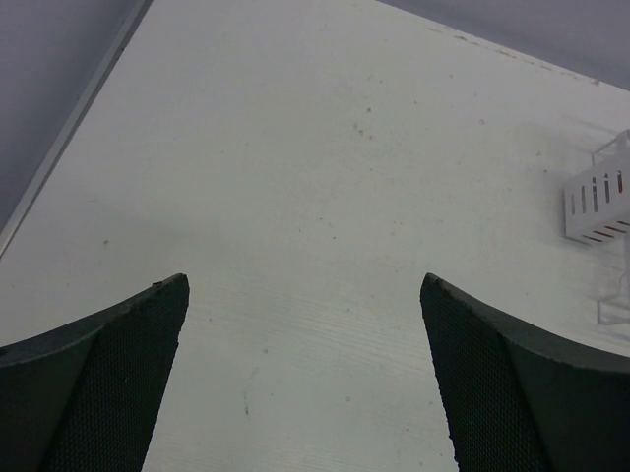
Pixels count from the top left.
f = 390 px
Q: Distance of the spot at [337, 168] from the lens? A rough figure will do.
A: about 46cm
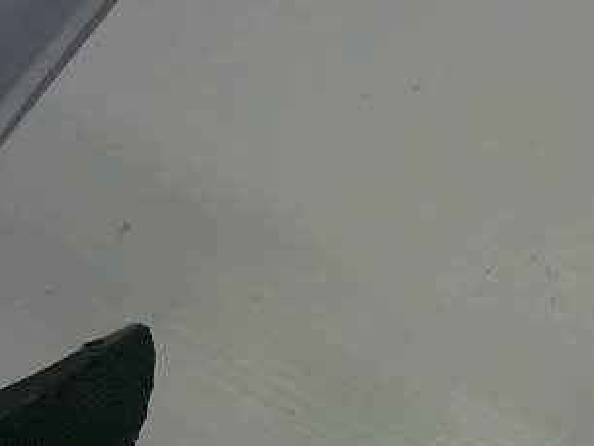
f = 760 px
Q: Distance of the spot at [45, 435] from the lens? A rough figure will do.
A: about 12cm
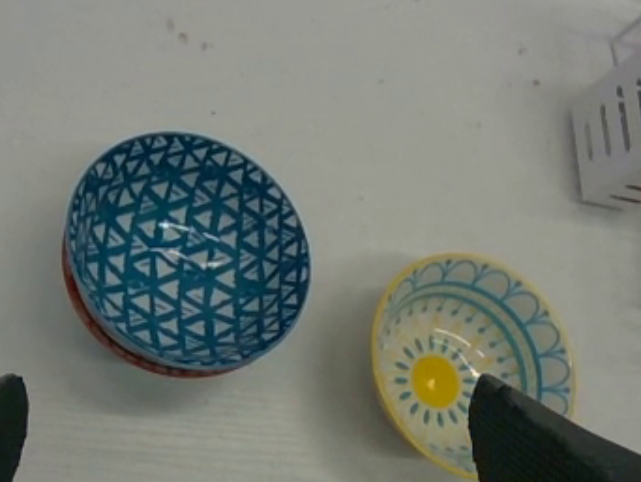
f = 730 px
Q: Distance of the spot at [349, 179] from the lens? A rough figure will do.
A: about 46cm
